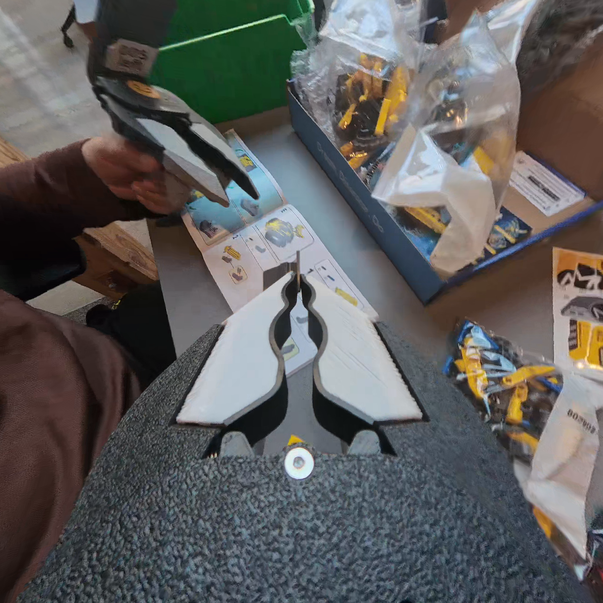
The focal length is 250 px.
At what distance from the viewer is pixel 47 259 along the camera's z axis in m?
0.373

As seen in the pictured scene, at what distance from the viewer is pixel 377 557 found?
0.040 meters

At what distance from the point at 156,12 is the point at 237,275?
8.83 inches

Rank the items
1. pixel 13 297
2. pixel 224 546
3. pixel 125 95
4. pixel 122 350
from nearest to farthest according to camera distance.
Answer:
pixel 224 546 < pixel 125 95 < pixel 13 297 < pixel 122 350

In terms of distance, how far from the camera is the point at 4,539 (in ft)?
0.603

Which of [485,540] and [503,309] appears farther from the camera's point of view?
[503,309]

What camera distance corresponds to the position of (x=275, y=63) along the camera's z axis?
34.1cm

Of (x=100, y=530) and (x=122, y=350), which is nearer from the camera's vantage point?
(x=100, y=530)

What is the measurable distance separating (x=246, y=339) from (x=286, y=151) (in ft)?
1.160

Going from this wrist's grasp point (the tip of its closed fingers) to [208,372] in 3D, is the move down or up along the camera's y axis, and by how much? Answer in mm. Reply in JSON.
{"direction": "down", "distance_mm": 35}

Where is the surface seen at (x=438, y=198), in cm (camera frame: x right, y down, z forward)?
(9.2, -6.9, 17.0)

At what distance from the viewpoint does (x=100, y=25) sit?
0.663 feet

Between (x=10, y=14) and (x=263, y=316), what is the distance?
183.46 inches

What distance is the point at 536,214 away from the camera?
0.275 metres

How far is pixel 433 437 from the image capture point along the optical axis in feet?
0.199

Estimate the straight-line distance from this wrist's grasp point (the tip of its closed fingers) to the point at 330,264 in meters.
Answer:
0.139

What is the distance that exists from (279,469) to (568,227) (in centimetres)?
37.8

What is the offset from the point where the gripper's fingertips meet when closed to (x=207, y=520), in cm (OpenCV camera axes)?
(-1.6, 5.2, -10.9)

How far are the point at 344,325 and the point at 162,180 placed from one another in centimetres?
25.7

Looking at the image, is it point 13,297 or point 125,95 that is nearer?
point 125,95

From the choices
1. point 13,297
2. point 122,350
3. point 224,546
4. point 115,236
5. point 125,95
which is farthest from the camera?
point 115,236

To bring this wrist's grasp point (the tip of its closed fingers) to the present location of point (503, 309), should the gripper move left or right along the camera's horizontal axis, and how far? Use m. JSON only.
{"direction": "right", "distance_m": 0.197}

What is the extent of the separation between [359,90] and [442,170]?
199 millimetres

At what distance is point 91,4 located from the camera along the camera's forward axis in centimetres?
44.0

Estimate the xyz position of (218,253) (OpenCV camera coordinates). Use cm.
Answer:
(-9.9, -5.8, 30.2)

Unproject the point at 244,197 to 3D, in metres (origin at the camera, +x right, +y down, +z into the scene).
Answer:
(-0.073, -0.133, 0.324)

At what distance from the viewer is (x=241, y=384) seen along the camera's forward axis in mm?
72
